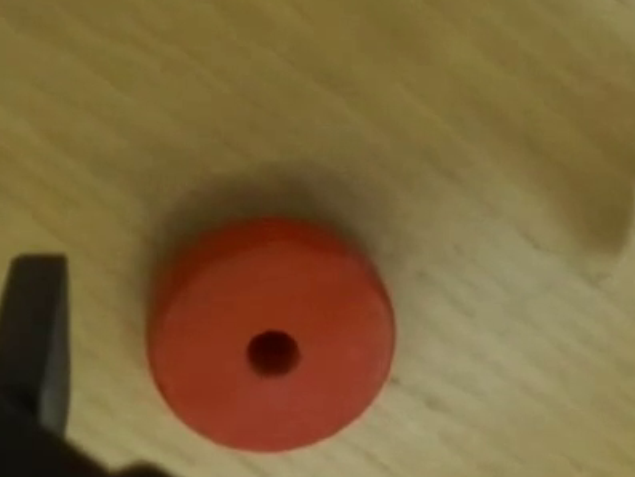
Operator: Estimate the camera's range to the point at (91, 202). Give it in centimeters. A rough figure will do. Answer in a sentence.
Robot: The point at (91, 202) lies at roughly 17 centimeters from the camera.
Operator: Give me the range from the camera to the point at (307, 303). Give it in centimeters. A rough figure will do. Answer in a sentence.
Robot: The z-distance from the camera to the point at (307, 303) is 17 centimeters.
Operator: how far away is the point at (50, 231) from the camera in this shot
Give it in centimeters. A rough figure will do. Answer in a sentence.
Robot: In this image, the depth of the point at (50, 231) is roughly 17 centimeters.
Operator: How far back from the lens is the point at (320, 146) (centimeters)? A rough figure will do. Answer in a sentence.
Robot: Looking through the camera, the point at (320, 146) is about 17 centimeters away.
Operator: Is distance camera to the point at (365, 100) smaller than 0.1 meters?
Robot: No
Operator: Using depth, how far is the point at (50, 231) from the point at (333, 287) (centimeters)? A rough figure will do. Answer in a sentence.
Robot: From the point at (50, 231) to the point at (333, 287) it is 4 centimeters.
